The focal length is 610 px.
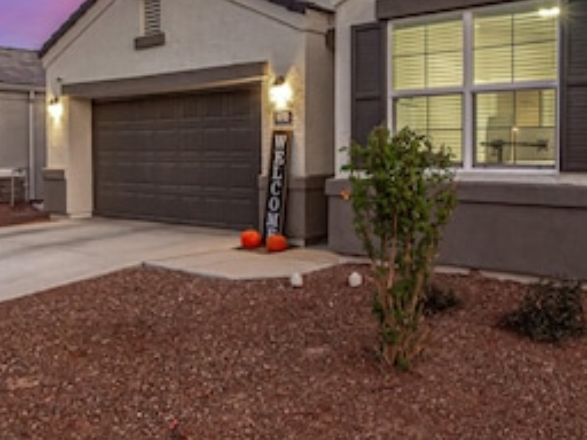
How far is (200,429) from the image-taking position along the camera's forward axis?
347cm

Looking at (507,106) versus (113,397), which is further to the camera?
(507,106)

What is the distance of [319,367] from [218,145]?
626 cm

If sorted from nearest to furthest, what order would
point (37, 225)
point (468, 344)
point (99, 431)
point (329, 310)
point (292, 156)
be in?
point (99, 431)
point (468, 344)
point (329, 310)
point (292, 156)
point (37, 225)

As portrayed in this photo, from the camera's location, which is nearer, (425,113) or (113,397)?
(113,397)

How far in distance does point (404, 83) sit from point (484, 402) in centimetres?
438

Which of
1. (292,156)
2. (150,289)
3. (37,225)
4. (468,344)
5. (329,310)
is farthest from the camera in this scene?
(37,225)

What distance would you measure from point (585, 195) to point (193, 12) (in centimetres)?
670

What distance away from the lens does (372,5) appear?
7069 millimetres

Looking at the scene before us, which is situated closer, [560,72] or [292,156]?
[560,72]

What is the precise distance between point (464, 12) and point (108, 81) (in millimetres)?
6897

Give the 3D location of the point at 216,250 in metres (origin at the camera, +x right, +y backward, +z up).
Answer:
(-0.94, -8.19, -0.38)

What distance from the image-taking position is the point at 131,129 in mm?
11451

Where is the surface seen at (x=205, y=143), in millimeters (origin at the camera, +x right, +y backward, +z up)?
(-1366, -10087, 1284)

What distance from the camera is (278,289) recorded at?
20.0ft

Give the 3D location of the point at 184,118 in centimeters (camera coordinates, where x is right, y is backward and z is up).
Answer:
(-175, -1038, 174)

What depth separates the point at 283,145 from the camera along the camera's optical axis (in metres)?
8.52

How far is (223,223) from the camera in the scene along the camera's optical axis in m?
9.97

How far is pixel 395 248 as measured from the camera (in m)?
3.99

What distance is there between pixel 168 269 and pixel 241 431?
3.98 metres

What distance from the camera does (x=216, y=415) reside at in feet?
11.8

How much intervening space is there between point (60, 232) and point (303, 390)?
763cm

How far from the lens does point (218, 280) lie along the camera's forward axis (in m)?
6.51
